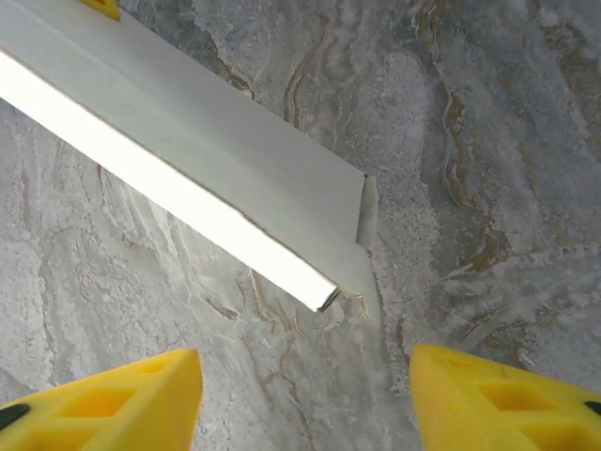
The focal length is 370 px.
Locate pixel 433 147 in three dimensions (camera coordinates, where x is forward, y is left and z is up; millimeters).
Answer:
(251, -90, 53)

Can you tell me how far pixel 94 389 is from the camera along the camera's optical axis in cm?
7.1

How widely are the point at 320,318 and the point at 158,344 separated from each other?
0.346 ft

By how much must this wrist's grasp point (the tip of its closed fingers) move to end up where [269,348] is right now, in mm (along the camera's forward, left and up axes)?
(135, 21, -41)

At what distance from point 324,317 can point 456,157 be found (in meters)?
0.139

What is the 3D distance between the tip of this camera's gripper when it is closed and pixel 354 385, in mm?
144

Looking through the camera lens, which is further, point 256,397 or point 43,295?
point 43,295

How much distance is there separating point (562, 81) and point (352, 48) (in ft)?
0.490

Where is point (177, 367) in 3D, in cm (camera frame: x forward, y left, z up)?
(7.9, 2.7, -3.1)

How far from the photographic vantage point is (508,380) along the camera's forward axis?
0.071 m

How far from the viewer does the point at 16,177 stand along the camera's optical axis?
26.7 centimetres

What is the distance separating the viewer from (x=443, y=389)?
74 mm

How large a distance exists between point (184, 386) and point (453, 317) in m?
0.187

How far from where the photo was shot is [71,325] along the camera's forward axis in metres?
0.240

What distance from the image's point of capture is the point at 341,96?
264 millimetres

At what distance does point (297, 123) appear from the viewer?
0.857 feet

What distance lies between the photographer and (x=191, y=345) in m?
0.232

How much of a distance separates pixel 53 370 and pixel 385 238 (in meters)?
0.231

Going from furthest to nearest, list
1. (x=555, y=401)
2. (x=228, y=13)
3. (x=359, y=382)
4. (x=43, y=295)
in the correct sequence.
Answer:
(x=228, y=13) > (x=43, y=295) > (x=359, y=382) > (x=555, y=401)

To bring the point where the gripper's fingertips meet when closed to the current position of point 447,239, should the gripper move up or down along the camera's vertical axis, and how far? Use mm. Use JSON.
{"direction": "up", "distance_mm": 27}

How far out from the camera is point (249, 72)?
0.897ft

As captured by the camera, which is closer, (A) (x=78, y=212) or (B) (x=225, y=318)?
(B) (x=225, y=318)

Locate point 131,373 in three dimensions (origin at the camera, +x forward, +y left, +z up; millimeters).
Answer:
(77, 36, -31)

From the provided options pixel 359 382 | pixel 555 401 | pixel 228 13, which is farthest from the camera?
pixel 228 13

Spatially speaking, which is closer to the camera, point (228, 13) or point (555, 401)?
point (555, 401)

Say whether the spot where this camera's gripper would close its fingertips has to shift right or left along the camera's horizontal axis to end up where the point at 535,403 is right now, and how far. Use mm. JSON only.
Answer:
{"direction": "right", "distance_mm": 43}

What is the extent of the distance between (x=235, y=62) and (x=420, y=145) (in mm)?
150
